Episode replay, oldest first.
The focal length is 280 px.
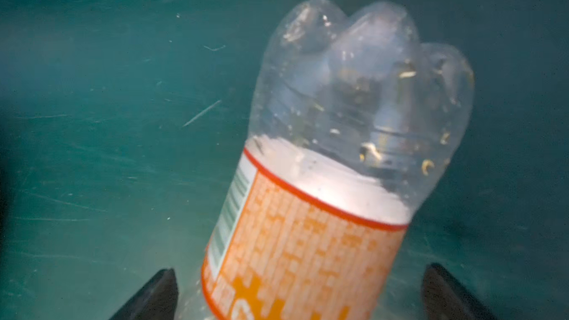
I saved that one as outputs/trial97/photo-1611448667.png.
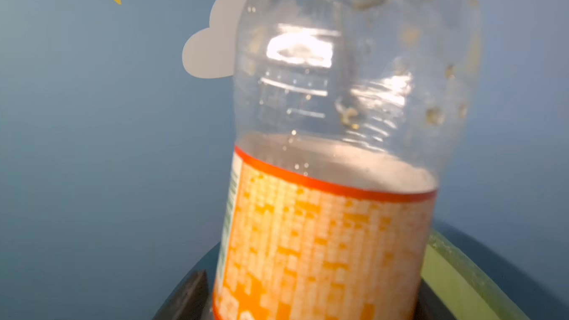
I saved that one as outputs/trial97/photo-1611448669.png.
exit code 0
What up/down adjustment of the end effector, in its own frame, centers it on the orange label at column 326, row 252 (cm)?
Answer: up by 3.9 centimeters
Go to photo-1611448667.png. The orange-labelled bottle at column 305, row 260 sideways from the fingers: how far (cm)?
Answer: right by 0.4 centimeters
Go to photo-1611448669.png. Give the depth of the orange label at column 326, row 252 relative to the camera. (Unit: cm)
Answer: 5.8 centimeters
